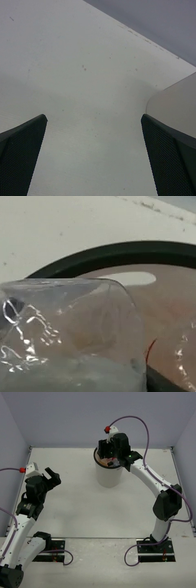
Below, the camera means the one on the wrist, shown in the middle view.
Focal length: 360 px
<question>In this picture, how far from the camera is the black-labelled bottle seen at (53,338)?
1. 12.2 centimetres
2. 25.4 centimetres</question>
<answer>1.</answer>
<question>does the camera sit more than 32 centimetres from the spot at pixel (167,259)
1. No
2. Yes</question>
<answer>1.</answer>
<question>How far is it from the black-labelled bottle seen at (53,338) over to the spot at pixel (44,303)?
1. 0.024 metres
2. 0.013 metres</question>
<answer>2.</answer>
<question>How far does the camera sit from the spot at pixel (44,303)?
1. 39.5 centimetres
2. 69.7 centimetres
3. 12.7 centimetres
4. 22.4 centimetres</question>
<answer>3.</answer>
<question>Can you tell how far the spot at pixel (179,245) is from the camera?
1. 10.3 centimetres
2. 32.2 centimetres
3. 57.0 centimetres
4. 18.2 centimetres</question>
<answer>4.</answer>
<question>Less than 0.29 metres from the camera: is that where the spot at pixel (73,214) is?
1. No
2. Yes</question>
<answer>1.</answer>
